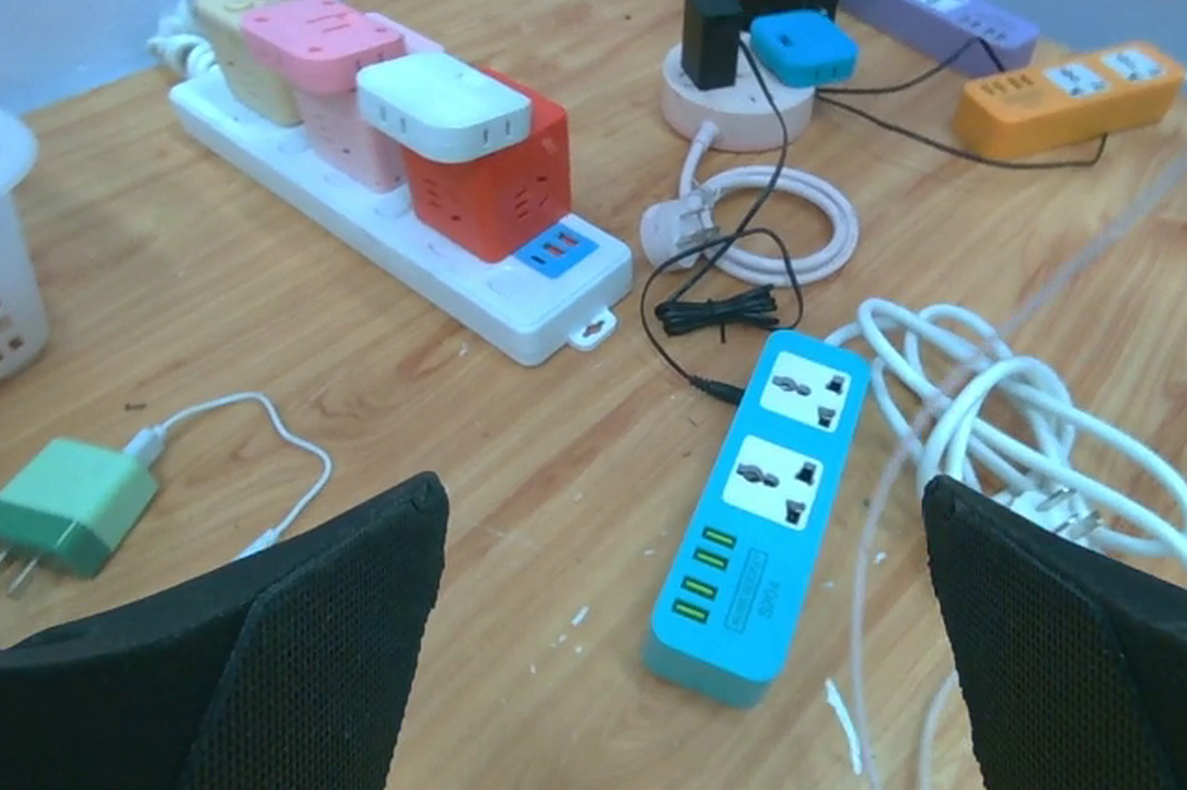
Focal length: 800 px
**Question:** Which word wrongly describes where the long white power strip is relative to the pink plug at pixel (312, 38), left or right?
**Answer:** Left.

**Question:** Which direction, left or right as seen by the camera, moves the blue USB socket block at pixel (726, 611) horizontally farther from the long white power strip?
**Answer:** Right.

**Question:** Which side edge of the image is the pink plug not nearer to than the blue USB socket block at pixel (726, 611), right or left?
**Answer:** Right.

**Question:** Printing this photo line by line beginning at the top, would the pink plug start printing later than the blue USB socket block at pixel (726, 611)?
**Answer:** No.

